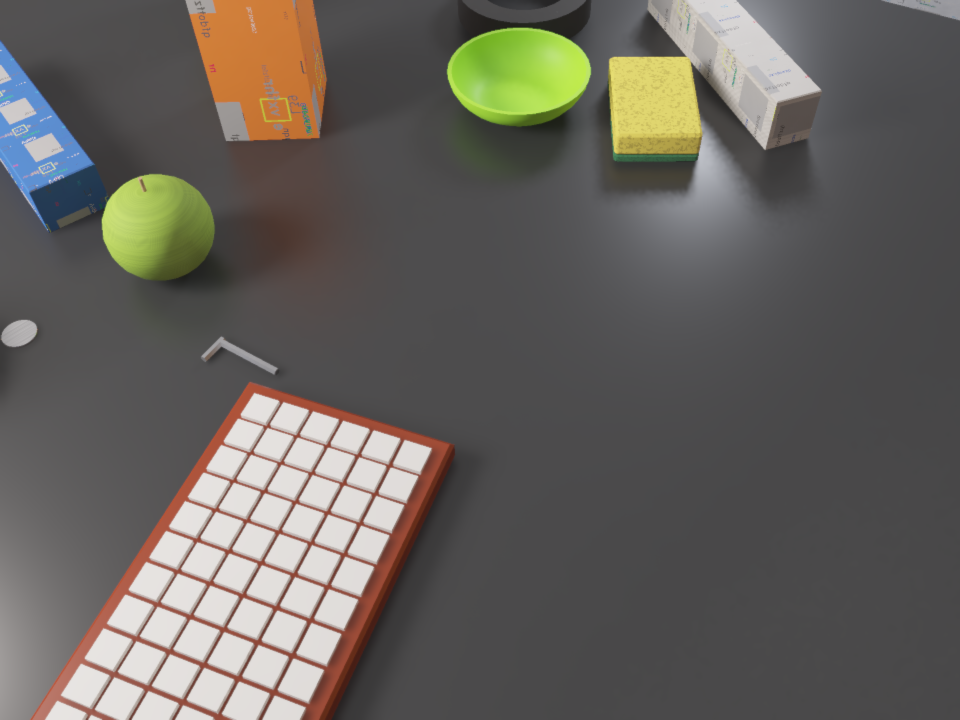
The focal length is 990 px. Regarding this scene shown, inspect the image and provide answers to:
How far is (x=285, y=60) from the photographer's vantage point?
2.253 feet

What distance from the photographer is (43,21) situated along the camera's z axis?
2.777 ft

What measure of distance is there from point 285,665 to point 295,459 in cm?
11.5

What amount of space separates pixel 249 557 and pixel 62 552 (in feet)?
0.351

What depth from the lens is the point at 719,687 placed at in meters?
0.479

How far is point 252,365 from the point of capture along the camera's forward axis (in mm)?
609

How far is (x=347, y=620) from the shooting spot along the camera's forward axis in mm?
487

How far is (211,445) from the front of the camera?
1.827 feet

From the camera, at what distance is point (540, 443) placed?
0.568 m

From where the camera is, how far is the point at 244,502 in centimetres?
53.0

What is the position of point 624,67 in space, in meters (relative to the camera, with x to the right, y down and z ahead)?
(0.108, -0.219, 0.744)

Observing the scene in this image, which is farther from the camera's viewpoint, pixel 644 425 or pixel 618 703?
pixel 644 425

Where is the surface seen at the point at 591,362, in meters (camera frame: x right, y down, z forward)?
(0.068, 0.002, 0.603)

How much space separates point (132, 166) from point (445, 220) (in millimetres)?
239

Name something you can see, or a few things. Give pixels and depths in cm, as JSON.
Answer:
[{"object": "coin", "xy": [19, 334], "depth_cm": 62.7}, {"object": "bowl", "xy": [518, 76], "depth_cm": 77.4}]

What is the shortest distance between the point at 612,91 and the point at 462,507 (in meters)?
0.350

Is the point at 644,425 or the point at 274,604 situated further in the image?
the point at 644,425
